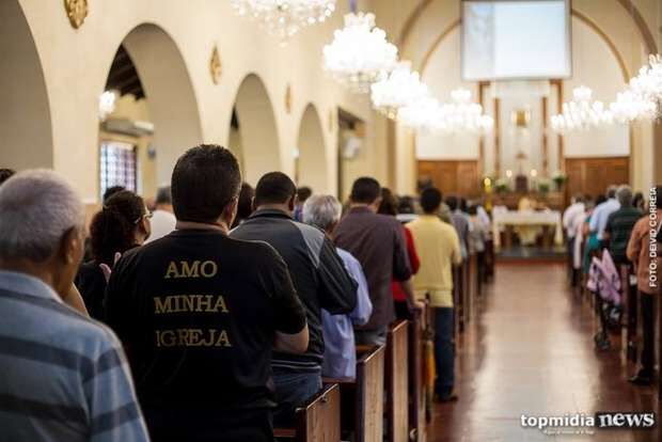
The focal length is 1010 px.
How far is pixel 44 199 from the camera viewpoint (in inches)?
89.9

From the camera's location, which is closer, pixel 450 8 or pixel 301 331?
pixel 301 331

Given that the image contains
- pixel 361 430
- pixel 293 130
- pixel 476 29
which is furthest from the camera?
pixel 476 29

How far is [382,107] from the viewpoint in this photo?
651 inches

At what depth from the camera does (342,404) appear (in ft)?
16.8

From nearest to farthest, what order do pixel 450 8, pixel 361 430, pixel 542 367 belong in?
pixel 361 430 < pixel 542 367 < pixel 450 8

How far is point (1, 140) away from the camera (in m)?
7.47

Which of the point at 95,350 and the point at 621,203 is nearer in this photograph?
the point at 95,350

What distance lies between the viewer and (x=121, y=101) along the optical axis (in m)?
19.6

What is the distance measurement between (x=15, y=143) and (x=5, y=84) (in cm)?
43

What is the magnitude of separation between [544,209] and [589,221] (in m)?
13.0

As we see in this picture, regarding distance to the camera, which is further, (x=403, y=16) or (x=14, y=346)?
(x=403, y=16)

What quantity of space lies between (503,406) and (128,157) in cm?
1303

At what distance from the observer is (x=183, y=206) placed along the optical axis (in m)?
3.20

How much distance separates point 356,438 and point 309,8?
6.07m

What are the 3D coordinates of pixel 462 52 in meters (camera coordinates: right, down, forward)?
(2.65, -3.38, 20.31)

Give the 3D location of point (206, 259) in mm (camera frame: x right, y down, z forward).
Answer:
(-383, 120, 3113)

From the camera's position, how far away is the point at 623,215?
10430 millimetres

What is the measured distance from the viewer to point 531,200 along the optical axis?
29141 millimetres

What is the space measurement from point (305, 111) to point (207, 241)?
14499 mm

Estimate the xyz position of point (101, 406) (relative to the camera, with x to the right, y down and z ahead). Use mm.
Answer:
(-491, 397, 2166)

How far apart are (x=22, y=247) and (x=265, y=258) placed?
3.37 ft

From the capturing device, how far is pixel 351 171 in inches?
877
